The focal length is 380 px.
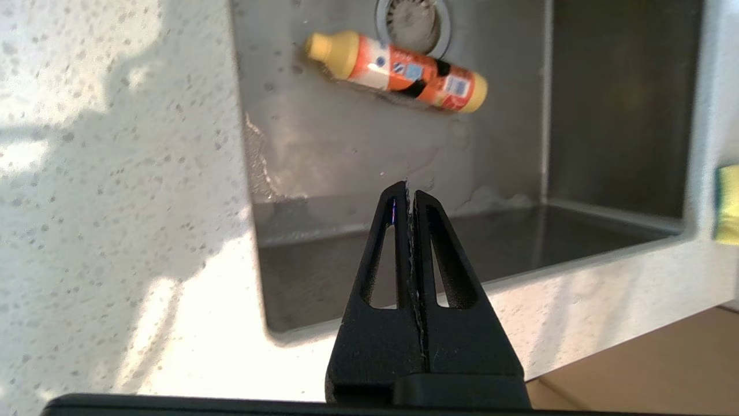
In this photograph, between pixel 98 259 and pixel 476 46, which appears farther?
pixel 476 46

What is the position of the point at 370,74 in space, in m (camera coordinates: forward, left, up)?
(0.444, 0.000, 0.164)

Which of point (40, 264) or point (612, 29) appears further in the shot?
point (612, 29)

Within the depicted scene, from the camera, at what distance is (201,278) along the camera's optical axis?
0.217 meters

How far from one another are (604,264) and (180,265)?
407 millimetres

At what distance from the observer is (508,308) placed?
0.339 m

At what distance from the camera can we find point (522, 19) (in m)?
0.597

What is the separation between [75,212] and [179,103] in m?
0.075

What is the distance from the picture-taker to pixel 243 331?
23.1cm

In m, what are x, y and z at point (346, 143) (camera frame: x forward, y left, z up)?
(0.498, 0.033, 0.093)

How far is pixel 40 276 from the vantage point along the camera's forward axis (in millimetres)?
182

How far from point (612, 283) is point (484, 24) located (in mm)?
406

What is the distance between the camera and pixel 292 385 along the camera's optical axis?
250mm

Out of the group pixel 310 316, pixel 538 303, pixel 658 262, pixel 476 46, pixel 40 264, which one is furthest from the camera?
pixel 476 46

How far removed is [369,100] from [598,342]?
398mm

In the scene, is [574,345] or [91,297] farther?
[574,345]

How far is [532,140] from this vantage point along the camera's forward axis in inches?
24.45

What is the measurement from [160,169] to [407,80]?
334 mm

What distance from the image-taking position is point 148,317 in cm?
20.6

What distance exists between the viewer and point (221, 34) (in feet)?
0.683

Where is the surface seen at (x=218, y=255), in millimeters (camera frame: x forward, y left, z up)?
(220, 89, -24)

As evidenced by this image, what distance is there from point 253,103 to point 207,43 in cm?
24.1

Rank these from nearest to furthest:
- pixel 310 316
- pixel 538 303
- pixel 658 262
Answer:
pixel 310 316 < pixel 538 303 < pixel 658 262
